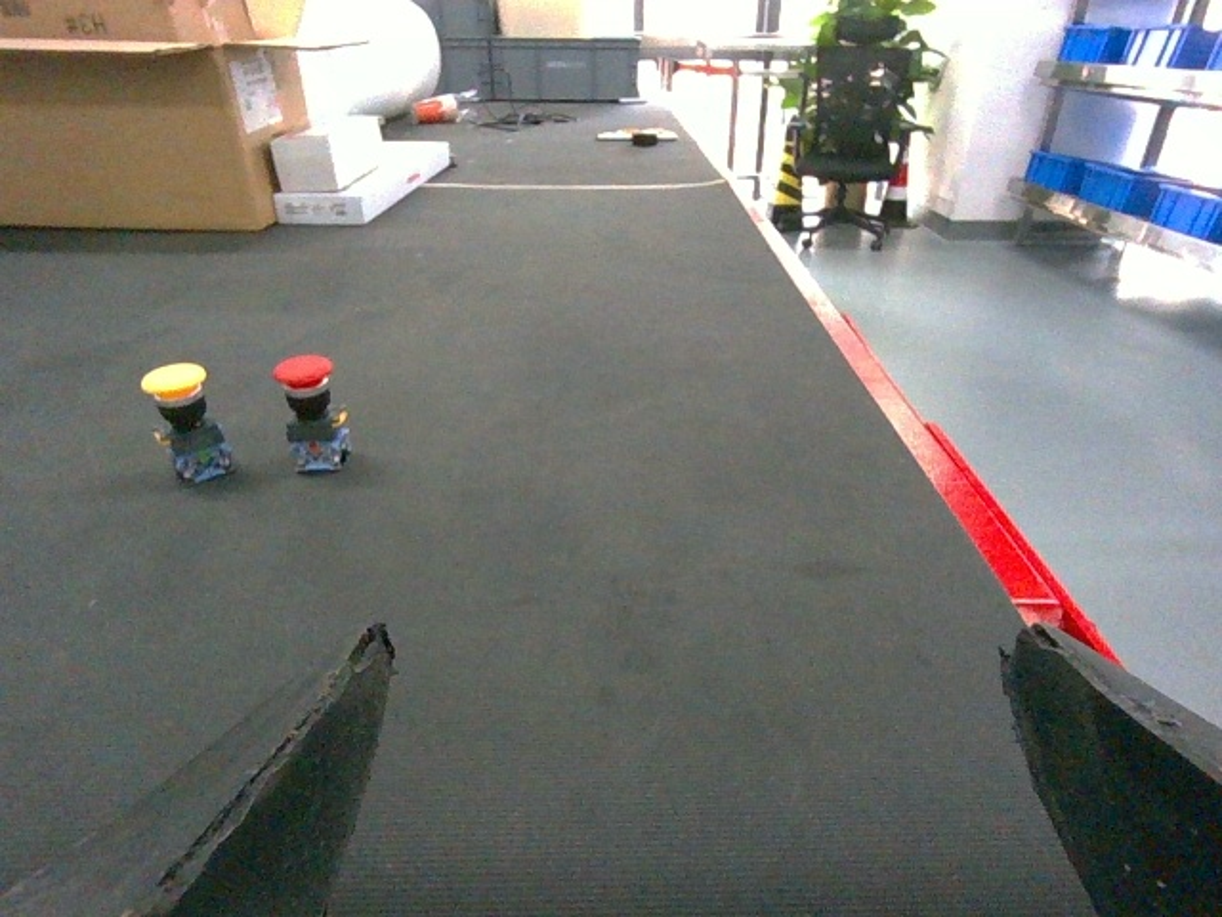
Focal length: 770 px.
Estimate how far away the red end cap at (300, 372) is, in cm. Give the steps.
True size: about 3.8 cm
Edge pixels: (273, 372), (331, 372)
Size in pixels = 331 - 273 = 58 px
Depth = focal length * true size / size in pixels = 770 * 3.8 / 58 = 50.4 cm
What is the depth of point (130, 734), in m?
0.357
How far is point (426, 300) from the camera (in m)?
0.896
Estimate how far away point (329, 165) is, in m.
1.155
